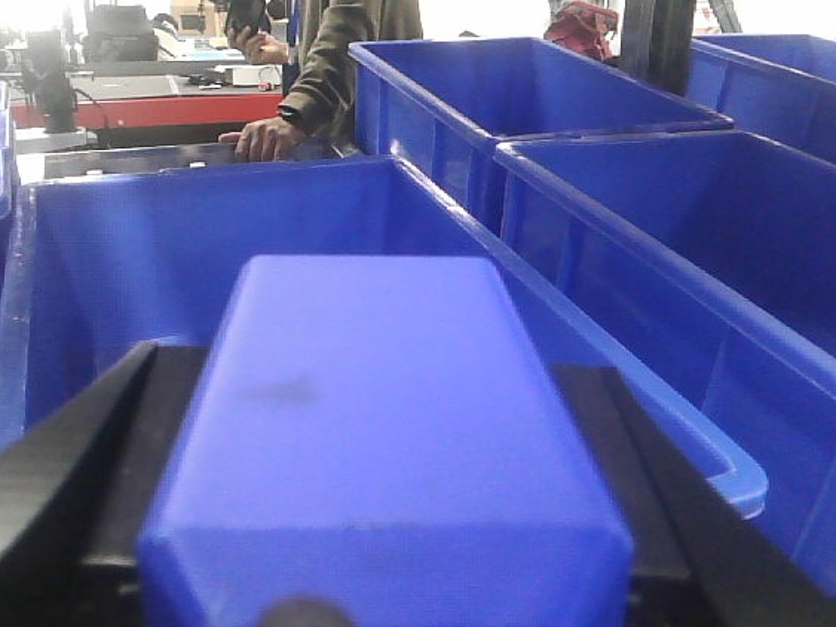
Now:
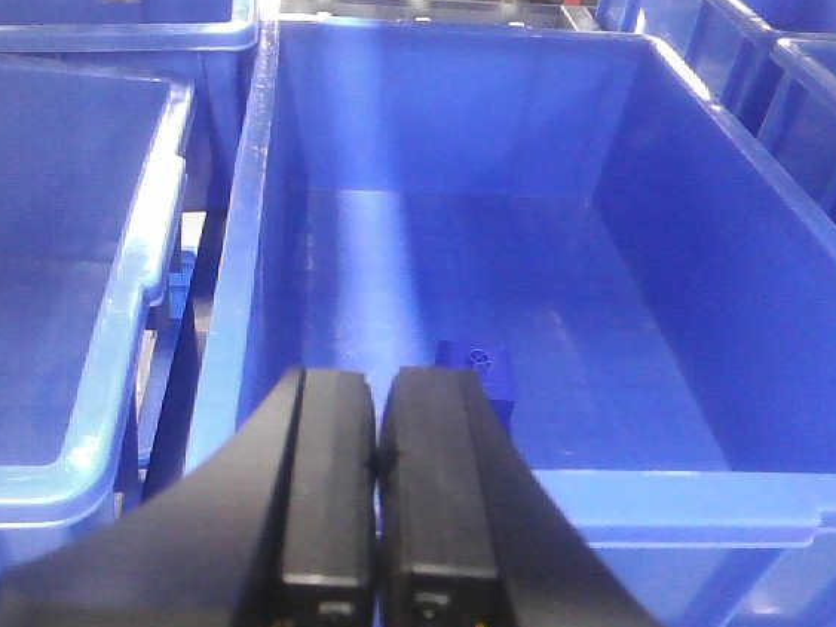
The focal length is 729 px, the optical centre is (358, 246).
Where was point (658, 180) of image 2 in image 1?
hidden
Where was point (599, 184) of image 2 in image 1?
hidden
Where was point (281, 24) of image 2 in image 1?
[37, 190]
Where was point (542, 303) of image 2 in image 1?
hidden
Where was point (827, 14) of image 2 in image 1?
[542, 116]
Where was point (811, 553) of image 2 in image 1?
hidden
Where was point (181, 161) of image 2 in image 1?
out of view
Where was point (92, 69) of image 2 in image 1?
out of view
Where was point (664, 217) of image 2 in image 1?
hidden
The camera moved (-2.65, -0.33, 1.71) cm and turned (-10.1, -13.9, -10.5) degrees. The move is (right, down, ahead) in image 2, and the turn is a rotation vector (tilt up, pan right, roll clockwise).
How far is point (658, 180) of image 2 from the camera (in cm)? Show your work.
In image 1: hidden, so can't triangulate
Depth ≈ 59.9 cm
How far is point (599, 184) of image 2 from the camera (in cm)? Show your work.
In image 1: hidden, so can't triangulate
Depth ≈ 70.6 cm
